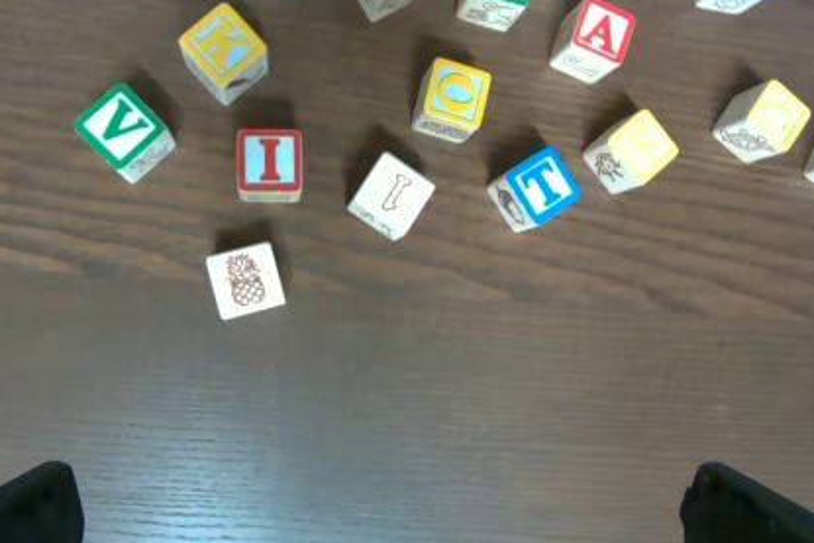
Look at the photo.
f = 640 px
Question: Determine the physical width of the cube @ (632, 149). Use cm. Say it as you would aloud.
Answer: four centimetres

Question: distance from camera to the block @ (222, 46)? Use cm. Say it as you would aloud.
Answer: thirty centimetres

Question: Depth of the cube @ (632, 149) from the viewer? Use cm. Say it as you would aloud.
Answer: thirty-three centimetres

